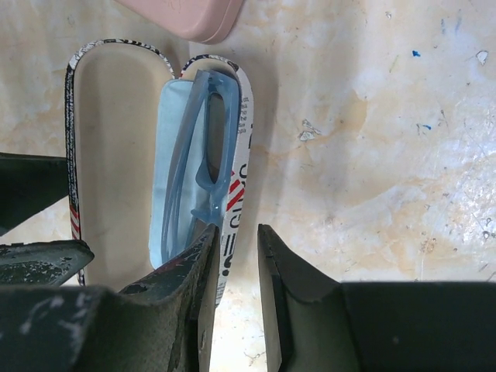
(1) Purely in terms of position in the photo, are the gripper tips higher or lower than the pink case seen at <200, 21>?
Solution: lower
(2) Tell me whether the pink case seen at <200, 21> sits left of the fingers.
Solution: yes
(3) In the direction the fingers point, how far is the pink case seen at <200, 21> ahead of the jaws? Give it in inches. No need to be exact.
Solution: 3 inches
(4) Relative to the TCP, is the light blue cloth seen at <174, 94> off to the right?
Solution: no
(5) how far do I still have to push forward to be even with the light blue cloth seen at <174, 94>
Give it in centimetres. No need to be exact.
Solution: 7 centimetres
